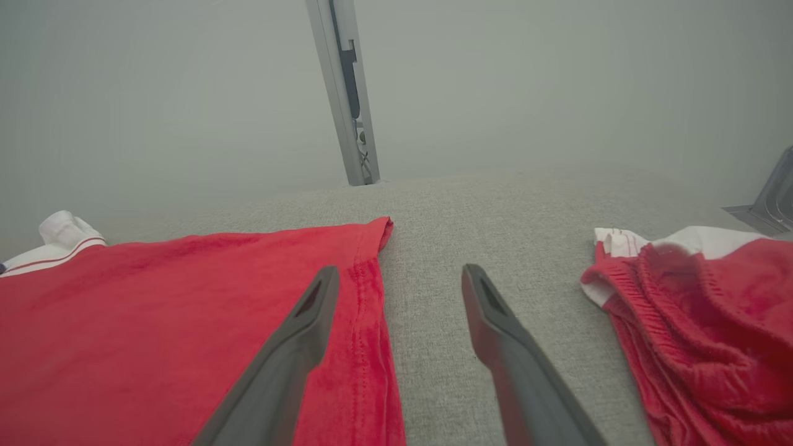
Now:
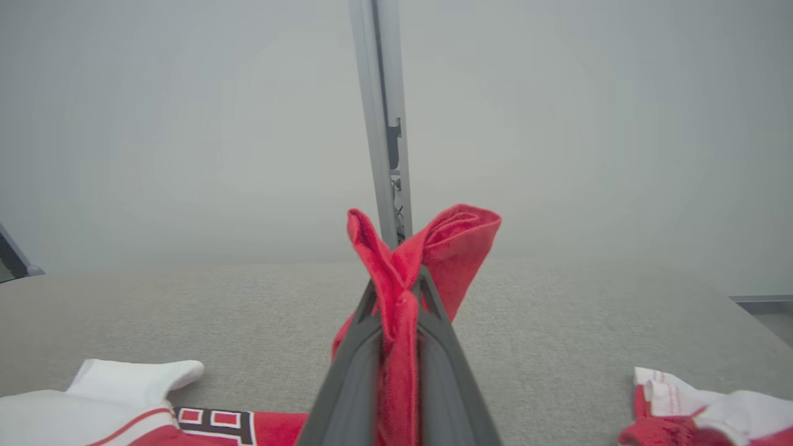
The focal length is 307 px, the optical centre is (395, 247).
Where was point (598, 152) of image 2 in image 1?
[556, 71]
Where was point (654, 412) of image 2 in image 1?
[613, 256]
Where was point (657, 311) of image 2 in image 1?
[614, 193]
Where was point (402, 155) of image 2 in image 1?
[360, 85]
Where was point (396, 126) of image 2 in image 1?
[350, 50]
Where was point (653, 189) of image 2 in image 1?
[610, 107]
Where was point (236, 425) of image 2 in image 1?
moved
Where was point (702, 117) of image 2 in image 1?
[654, 29]
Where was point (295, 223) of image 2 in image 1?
[254, 170]
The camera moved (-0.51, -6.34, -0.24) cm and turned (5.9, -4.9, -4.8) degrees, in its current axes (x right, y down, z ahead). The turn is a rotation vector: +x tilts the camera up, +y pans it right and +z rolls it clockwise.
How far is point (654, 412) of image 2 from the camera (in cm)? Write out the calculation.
In image 1: (613, 256)
Lens distortion: too large to triangulate
Depth ≈ 17.9 cm
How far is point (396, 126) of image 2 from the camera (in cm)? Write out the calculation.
In image 1: (350, 50)
Lens distortion: small
Without the rotation = (350, 50) rotated by (-5.9, 4.9, 4.8) degrees = (393, 91)
Disparity in y = 91 - 126 = -35 px
Pixels from centre = 91 - 247 = -156 px
Depth = (focal length · move down - pixels from centre · move ahead) / disparity = (307 · (-6.34) - (-156) · (-0.24)) / (-35) = (-1946.38 - 37.44) / (-35) = -1983.82 / (-35) = 56.7 cm
